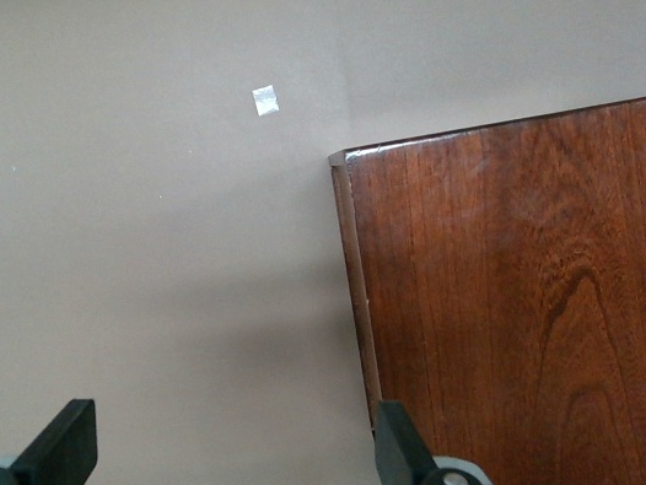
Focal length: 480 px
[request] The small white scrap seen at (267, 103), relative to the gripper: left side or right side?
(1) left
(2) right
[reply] 2
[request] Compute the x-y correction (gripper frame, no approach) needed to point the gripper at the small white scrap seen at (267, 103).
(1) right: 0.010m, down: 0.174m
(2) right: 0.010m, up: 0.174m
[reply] 2
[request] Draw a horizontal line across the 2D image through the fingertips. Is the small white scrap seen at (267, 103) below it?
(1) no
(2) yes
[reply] 1
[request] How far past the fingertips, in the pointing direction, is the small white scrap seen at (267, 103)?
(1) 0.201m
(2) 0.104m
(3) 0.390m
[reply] 3
